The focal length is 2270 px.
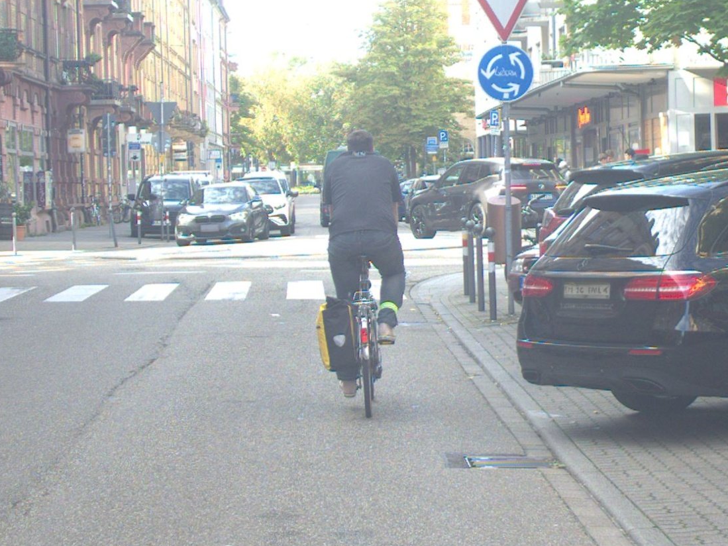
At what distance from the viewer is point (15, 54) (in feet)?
190

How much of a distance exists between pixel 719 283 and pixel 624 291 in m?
0.68

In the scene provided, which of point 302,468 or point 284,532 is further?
point 302,468

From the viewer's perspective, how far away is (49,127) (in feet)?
214

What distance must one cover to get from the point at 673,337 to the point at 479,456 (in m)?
1.26

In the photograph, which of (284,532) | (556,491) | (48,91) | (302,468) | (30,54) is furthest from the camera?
(48,91)

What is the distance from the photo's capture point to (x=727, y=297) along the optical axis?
40.2 feet

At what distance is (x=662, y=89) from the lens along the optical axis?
5583cm

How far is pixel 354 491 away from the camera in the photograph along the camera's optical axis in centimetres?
1113

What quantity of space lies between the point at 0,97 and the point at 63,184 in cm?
848

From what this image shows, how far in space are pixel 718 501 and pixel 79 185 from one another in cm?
6193

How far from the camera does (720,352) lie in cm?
1216

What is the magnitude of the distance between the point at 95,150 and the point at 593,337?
65884mm

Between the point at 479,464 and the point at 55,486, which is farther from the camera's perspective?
the point at 479,464

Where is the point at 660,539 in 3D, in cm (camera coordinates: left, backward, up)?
(-125, -959, -112)

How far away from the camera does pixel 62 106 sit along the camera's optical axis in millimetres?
68606

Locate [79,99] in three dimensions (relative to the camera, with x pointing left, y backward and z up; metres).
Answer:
(8.91, -71.19, 5.40)

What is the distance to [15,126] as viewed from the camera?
2315 inches

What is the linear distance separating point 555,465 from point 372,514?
6.92 feet

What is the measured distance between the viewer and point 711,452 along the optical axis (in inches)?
485

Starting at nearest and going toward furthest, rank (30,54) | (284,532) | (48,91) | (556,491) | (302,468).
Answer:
1. (284,532)
2. (556,491)
3. (302,468)
4. (30,54)
5. (48,91)

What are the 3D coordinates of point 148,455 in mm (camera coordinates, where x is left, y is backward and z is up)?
(1198, -12643, -1005)
